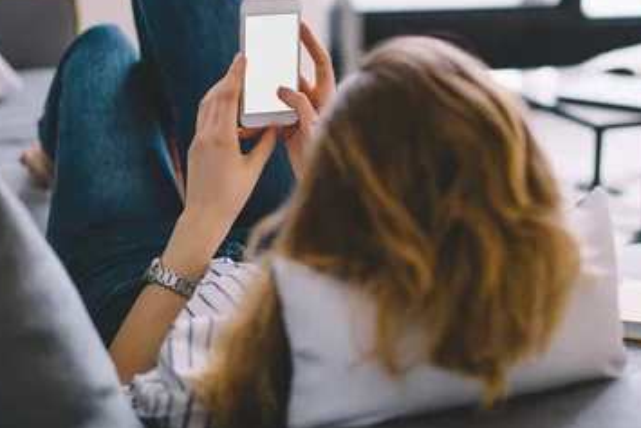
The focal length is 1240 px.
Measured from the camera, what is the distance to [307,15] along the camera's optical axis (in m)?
3.93

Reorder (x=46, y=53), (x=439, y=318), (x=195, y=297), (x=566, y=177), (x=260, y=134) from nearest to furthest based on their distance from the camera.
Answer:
(x=439, y=318), (x=195, y=297), (x=260, y=134), (x=46, y=53), (x=566, y=177)

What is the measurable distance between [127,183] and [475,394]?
91 centimetres

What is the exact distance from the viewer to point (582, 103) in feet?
9.05

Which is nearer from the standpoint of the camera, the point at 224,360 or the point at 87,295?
the point at 224,360

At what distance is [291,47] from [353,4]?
2.85 metres

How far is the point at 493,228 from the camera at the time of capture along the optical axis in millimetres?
819

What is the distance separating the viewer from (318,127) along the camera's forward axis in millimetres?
870

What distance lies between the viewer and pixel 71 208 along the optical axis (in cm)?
167

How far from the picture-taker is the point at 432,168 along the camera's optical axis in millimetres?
820

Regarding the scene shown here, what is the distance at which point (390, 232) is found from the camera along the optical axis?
82cm

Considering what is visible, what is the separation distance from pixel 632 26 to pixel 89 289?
3.52 meters

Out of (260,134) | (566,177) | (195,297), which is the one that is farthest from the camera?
(566,177)

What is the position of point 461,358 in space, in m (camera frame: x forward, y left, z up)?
(0.84, -0.10, -0.10)

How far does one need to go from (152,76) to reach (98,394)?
1090 mm

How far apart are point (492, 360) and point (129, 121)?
1.05 metres

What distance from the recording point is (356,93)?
851 millimetres

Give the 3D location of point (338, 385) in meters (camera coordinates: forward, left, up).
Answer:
(0.86, -0.01, -0.12)

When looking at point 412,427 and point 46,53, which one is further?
point 46,53

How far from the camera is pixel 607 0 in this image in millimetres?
4707

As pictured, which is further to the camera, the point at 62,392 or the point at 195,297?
the point at 195,297

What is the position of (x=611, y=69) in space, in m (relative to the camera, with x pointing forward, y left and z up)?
(2.32, -0.55, 0.27)

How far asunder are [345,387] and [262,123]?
615mm
